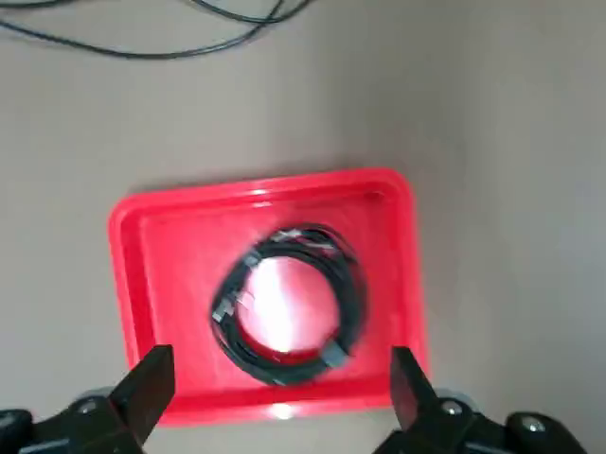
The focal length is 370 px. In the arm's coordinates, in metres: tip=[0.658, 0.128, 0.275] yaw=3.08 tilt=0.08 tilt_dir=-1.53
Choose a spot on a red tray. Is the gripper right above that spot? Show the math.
Red tray: at (177, 240)
Where the gripper would land: (303, 265)
Gap right in the image ≈ -0.146 m
Gap up in the image ≈ 0.028 m
Image right, in the arm's axes = (cos(yaw), sin(yaw)) = (cos(3.08), sin(3.08)) = (-0.998, 0.062)
Image up, in the arm's axes = (-sin(yaw), cos(yaw)) = (-0.062, -0.998)
Move = gap right · image right + gap up · image up = -0.146 · (-0.998, 0.062) + 0.028 · (-0.062, -0.998) = (0.144, -0.037) m
Goal = tip + move = (0.658, 0.128) + (0.144, -0.037) = (0.802, 0.091) m
Length of the move = √(0.144² + (-0.037)²) = 0.149 m
Lined up (within 0.02 m)? 0.149 ≥ 0.02, so no
